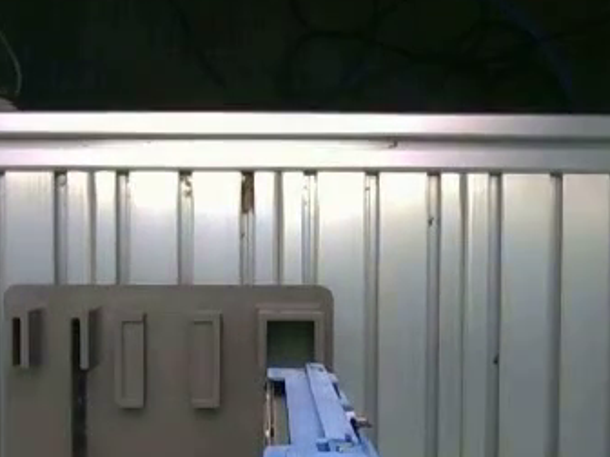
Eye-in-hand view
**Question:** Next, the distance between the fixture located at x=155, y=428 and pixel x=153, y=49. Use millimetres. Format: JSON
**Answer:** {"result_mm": 979}

